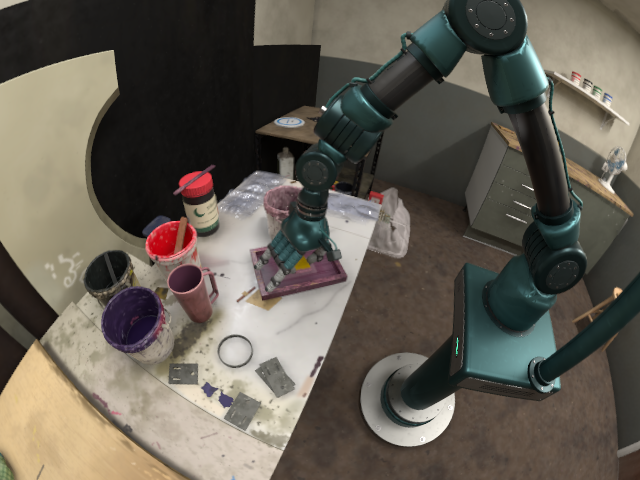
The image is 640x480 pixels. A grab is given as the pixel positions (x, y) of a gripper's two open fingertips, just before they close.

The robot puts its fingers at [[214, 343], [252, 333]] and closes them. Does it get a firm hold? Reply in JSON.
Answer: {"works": false, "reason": "slips"}

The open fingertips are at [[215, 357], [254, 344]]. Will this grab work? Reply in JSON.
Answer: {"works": true}

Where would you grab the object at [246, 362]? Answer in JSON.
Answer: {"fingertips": [[216, 358], [254, 343]]}

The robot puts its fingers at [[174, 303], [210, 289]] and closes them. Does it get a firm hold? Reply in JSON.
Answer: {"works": true}

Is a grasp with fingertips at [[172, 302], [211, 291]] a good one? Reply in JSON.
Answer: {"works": true}

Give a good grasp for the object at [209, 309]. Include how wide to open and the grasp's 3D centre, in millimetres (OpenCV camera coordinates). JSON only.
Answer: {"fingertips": [[175, 307], [212, 286]], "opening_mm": 88, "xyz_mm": [-254, 115, 490]}

